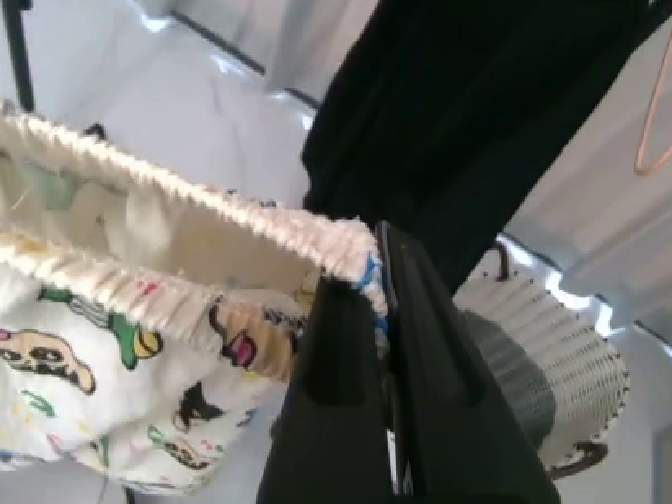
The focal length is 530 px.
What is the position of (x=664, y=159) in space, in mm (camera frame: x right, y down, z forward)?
(720, -204, 1164)

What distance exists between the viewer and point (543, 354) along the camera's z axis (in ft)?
3.206

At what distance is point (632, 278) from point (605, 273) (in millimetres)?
69

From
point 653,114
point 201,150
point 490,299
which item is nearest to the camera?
point 490,299

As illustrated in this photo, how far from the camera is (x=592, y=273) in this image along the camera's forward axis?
1470 millimetres

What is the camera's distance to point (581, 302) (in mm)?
1548

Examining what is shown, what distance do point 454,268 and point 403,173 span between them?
12.7 cm

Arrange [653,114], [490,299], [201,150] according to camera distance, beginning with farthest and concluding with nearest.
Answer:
1. [201,150]
2. [653,114]
3. [490,299]

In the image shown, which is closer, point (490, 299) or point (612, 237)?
point (490, 299)

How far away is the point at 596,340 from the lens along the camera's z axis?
90.6cm

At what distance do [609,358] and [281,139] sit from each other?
965 millimetres

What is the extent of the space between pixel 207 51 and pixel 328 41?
0.361m

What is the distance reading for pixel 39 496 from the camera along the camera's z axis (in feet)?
2.135

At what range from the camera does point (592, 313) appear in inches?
60.87

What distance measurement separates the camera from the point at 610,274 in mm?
1460

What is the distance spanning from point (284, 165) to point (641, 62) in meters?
0.844

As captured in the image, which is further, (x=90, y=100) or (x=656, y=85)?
(x=90, y=100)

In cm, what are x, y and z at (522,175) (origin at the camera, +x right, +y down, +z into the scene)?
(15.0, -6.2, 42.9)

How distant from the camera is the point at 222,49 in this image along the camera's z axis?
152.2 centimetres

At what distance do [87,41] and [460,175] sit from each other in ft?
4.254

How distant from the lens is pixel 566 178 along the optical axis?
1362 mm

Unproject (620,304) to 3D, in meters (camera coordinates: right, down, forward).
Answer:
(0.816, 0.150, 1.521)

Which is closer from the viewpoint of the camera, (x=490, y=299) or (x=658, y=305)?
(x=490, y=299)
